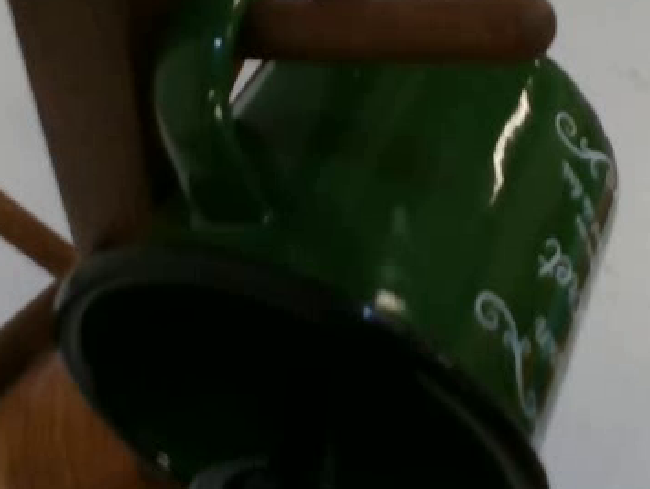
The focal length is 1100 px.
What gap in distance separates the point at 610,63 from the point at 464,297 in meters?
0.387

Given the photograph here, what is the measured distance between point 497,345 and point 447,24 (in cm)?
5.1

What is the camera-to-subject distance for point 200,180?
0.537ft

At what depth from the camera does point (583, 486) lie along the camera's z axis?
0.425 m

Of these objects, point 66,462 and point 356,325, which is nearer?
point 356,325

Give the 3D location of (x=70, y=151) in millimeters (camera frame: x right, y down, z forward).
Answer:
(-45, -16, 196)

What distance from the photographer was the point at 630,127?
505 millimetres

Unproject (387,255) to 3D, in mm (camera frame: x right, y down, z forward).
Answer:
(9, 2, 163)

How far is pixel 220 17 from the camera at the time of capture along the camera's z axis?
0.159 meters

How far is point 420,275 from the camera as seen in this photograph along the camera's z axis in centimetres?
16.3

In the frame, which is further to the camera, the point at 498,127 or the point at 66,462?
the point at 66,462

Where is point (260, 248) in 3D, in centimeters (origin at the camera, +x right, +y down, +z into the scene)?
(-0.9, 0.1, 16.2)

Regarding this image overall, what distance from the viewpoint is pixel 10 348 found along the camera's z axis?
0.199 m

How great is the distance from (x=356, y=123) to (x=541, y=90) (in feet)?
0.119

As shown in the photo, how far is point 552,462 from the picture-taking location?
16.96 inches

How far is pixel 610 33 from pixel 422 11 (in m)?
0.412

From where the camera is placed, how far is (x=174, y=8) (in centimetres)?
16.4

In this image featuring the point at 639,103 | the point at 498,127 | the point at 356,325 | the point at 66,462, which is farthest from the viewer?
the point at 639,103

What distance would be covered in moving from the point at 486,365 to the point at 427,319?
0.012 m

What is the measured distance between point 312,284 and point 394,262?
13 millimetres

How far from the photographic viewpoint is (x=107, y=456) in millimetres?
417

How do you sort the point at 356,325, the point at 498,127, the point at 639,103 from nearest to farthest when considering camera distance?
the point at 356,325
the point at 498,127
the point at 639,103

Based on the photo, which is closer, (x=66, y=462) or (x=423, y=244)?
(x=423, y=244)
